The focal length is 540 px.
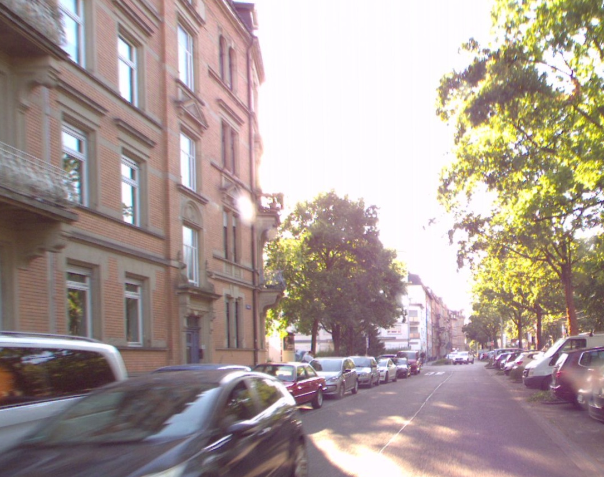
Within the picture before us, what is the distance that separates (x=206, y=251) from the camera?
22.6 m

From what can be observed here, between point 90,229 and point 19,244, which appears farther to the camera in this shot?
point 90,229

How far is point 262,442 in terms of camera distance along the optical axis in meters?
5.00

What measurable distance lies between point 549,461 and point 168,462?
16.6ft

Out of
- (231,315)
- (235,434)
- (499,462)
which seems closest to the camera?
(235,434)

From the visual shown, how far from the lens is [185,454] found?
407 centimetres

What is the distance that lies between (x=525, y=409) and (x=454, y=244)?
1550cm

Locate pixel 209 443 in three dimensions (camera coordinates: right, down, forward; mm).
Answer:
(-702, 1568, 4328)

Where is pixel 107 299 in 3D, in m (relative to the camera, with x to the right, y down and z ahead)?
(-5.12, 1.81, 17.05)

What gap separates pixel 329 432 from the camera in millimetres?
10635

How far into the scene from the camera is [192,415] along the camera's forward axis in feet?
19.8

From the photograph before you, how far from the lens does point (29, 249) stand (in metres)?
14.2

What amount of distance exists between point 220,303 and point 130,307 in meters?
5.01

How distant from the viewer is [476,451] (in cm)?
748

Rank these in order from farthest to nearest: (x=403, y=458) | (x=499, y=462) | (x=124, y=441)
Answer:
(x=403, y=458) → (x=499, y=462) → (x=124, y=441)

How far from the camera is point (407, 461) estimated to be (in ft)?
23.1

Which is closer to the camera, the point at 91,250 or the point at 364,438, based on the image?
the point at 364,438

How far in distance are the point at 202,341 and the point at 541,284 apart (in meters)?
18.3

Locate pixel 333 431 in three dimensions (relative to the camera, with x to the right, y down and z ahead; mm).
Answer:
(605, 3890, 11007)

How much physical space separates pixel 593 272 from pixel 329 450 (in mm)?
23269

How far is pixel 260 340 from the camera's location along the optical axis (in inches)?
1107

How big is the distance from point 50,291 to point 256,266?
504 inches

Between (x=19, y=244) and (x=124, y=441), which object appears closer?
(x=124, y=441)
